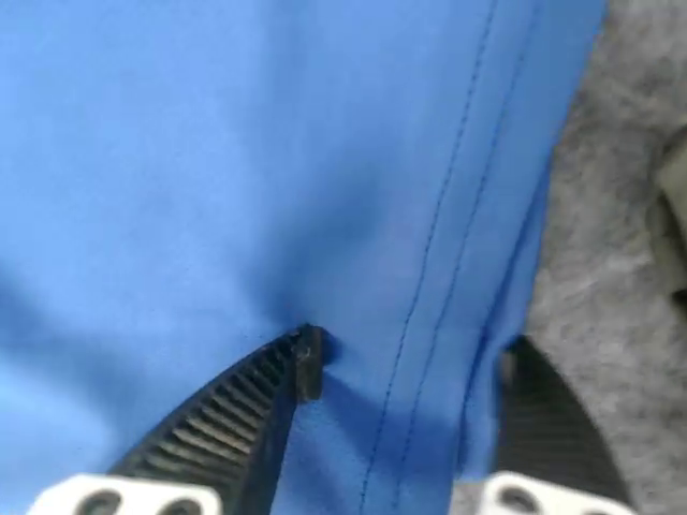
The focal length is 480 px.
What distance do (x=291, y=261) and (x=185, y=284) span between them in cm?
2.9

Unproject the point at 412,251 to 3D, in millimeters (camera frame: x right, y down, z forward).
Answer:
(13, -1, 109)

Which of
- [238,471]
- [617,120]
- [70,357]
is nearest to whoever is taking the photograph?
[238,471]

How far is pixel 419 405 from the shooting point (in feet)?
0.40

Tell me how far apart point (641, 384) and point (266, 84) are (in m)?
0.12

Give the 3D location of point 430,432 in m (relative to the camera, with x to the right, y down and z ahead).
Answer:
(0.019, 0.044, 0.122)

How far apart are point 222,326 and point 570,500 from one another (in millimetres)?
84

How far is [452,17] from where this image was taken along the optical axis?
9.4cm

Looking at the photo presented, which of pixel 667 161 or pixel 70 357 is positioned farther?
pixel 70 357

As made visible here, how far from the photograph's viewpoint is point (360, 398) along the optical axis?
0.12 meters

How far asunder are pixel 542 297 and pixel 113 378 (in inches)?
4.34

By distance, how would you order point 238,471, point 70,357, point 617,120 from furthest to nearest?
point 70,357 → point 617,120 → point 238,471

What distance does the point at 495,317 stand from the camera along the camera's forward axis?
4.42 inches

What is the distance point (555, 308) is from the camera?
11.8 cm

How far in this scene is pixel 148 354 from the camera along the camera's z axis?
0.12 m

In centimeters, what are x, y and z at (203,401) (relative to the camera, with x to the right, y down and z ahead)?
(-2.9, 2.8, 9.5)

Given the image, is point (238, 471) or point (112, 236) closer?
point (238, 471)

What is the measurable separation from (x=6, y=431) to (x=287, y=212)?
9.6cm

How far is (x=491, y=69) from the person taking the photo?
3.79 inches

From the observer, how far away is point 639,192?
0.11 meters

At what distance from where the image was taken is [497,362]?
0.368ft
